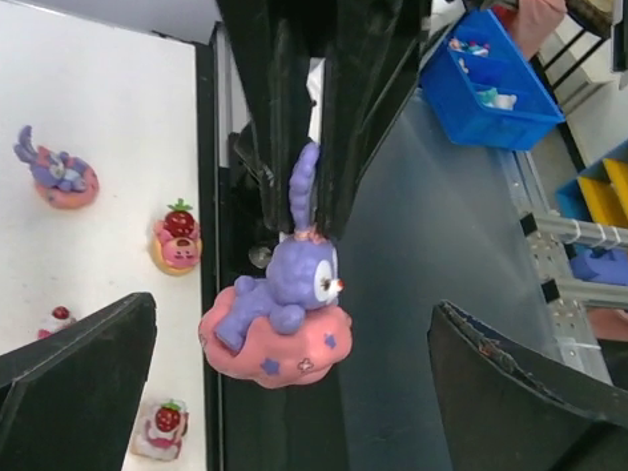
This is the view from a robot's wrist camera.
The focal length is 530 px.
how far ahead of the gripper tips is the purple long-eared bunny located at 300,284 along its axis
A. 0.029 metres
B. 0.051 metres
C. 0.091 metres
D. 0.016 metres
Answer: A. 0.029 metres
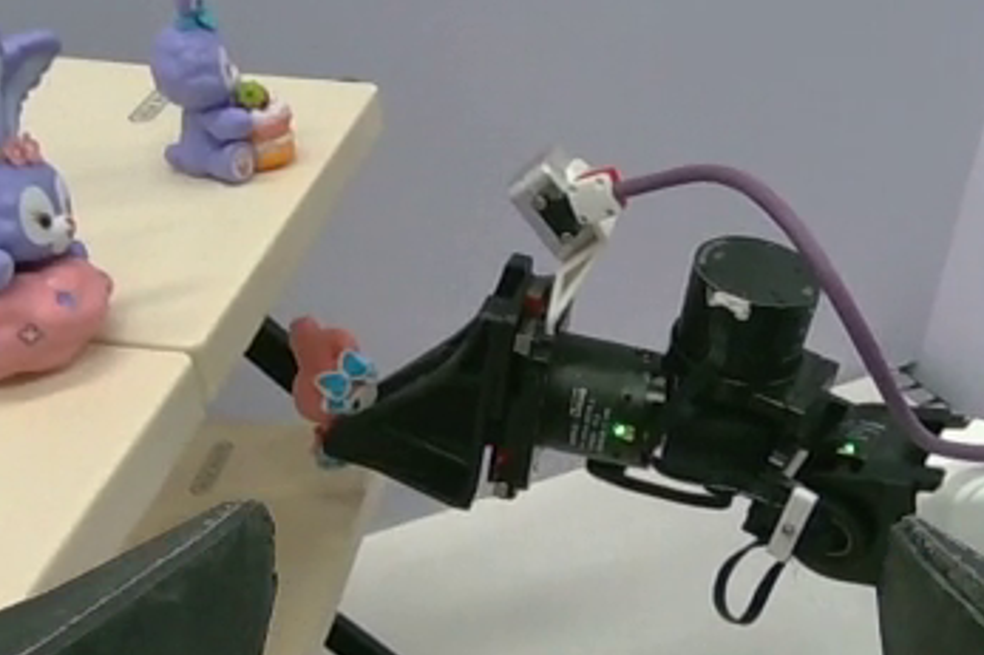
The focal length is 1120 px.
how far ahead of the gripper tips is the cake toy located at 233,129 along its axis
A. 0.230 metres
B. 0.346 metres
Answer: A. 0.230 metres
